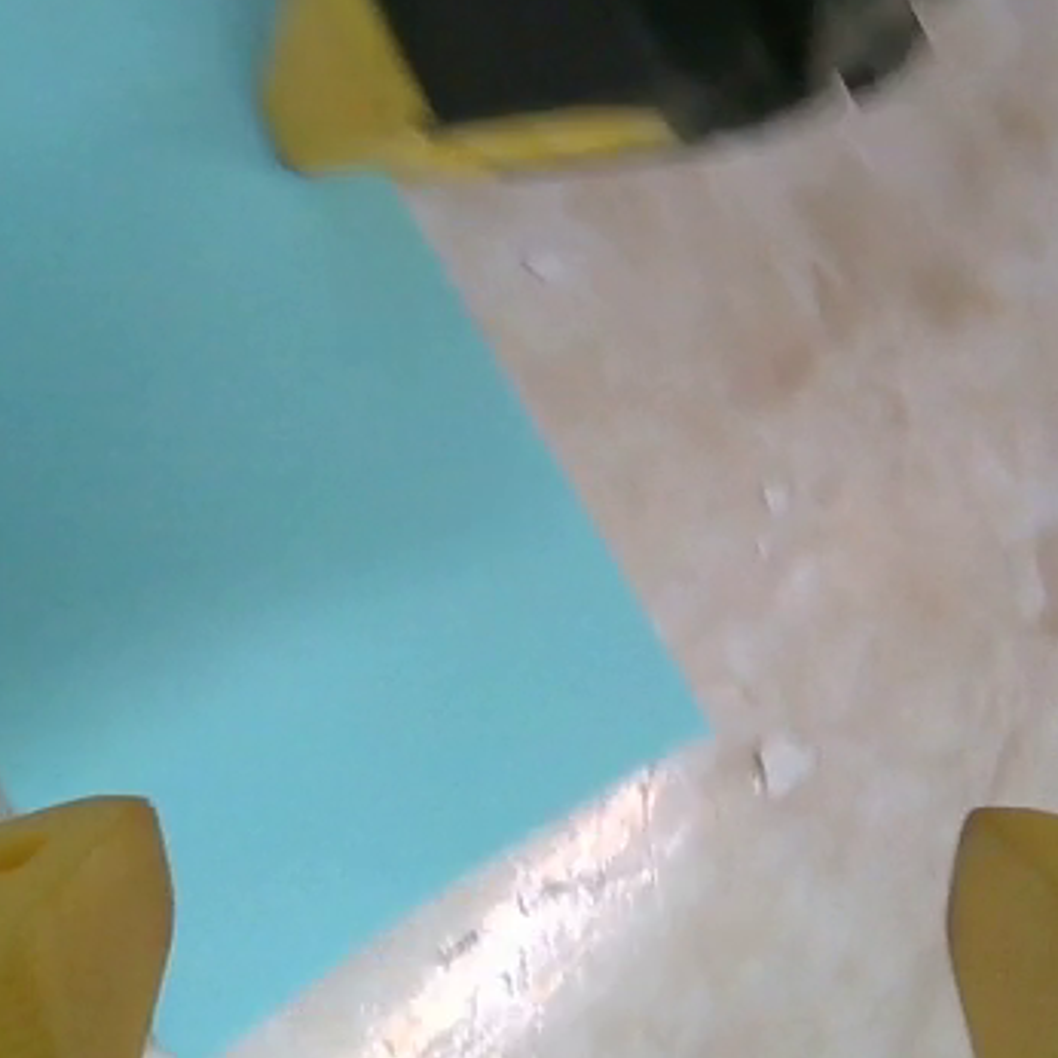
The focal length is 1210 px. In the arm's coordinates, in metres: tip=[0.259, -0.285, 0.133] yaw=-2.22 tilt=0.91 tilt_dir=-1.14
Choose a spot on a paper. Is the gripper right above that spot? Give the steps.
Paper: at (157, 429)
Spot straight below the gripper: (171, 835)
Offset right in the image ≈ -0.010 m
Offset up in the image ≈ 0.066 m
Image right, in the arm's axes = (cos(yaw), sin(yaw)) = (cos(-2.22), sin(-2.22)) = (-0.605, -0.797)
Image up, in the arm's axes = (-sin(yaw), cos(yaw)) = (0.797, -0.605)
Move = offset right · image right + offset up · image up = -0.010 · (-0.605, -0.797) + 0.066 · (0.797, -0.605) = (0.059, -0.032) m
New position = tip + move = (0.259, -0.285) + (0.059, -0.032) = (0.318, -0.317) m
Length of the move = √(0.059² + (-0.032)²) = 0.067 m
Lined up (within 0.02 m)? 0.067 ≥ 0.02, so no
